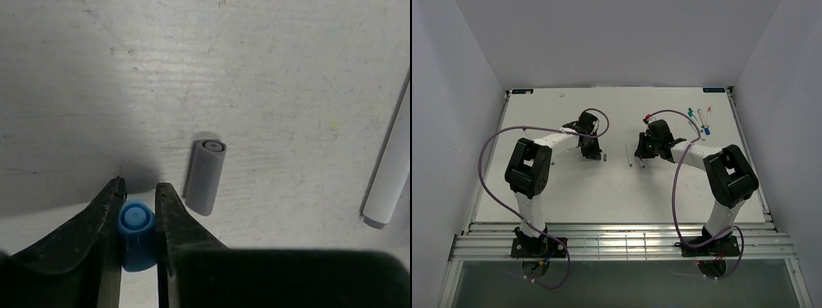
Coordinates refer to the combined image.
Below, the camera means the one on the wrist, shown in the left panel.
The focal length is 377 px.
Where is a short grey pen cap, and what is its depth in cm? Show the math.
Position in the image: (206, 176)
Edge pixels: (195, 211), (211, 139)
Size in the image = √((211 - 195)² + (211 - 139)²) = 74 px
Actual size ≈ 3.1 cm
Distance = focal length · actual size / size in the image = 377 · 3.1 / 74 = 15.8 cm
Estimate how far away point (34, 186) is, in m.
0.140
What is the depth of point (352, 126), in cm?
17.0
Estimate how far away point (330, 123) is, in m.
0.165
